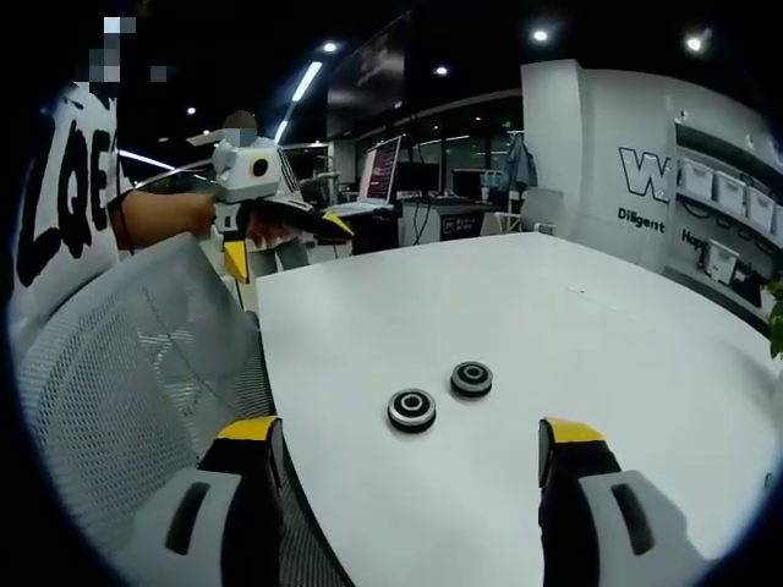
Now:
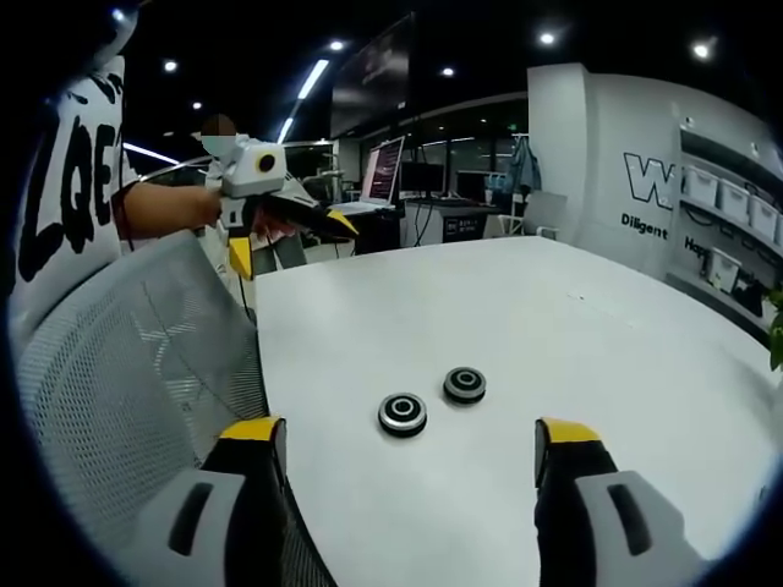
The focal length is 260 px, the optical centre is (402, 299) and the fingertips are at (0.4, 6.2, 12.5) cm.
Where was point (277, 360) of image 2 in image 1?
[280, 362]
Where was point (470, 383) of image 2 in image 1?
[477, 377]
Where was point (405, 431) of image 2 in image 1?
[414, 426]
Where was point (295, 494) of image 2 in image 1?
[303, 493]
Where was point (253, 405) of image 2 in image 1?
[259, 407]
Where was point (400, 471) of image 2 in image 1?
[409, 467]
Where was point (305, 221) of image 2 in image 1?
[300, 225]
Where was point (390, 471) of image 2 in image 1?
[399, 467]
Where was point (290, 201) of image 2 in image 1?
[284, 204]
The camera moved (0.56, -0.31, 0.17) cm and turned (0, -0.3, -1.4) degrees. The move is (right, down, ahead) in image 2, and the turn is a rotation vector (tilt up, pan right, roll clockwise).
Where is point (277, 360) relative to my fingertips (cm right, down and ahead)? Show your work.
In image 1: (280, 362)
Lens distortion: small
With the camera's turn undone = (280, 362) rotated by (0, 0.3, 1.4) degrees = (280, 359)
Shift in x = 280 - 277 = 3 px, too small to triangulate
Estimated depth ≈ 29.9 cm
Right of the camera ≈ -16.0 cm
Down from the camera ≈ 7.7 cm
From the fingertips = (right, down, depth) - fingertips = (-16.0, 7.7, 29.9) - (0.4, 6.2, 12.5) = (-16.4, 1.5, 17.4) cm
If I closed now, would that point be between the fingertips? no
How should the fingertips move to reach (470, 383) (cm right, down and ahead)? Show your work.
In image 1: (477, 377)
Lens distortion: small
With the camera's turn undone = (477, 377) rotated by (0, 0.3, 1.4) degrees = (477, 379)
Shift in x = 477 - 470 = 7 px, too small to triangulate
Estimated depth ≈ 24.3 cm
Right of the camera ≈ 6.8 cm
Down from the camera ≈ 8.3 cm
From the fingertips = (right, down, depth) - fingertips = (6.8, 8.3, 24.3) - (0.4, 6.2, 12.5) = (6.4, 2.1, 11.8) cm
If I closed now, would that point be between the fingertips? no
